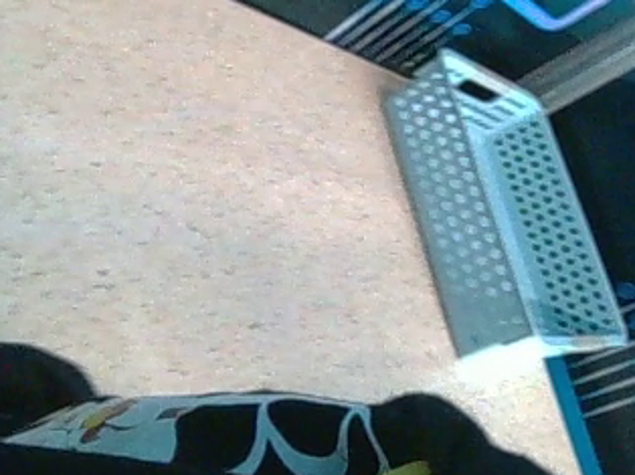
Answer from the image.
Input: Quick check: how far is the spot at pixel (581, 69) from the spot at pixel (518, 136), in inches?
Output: About 4.0 inches
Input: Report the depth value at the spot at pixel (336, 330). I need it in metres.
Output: About 0.581 metres
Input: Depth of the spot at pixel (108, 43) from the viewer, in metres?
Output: About 0.537 metres
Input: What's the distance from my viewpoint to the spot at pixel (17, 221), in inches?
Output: About 17.1 inches
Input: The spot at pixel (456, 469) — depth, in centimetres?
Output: About 8.2 centimetres
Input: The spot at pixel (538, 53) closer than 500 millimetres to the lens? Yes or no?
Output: No
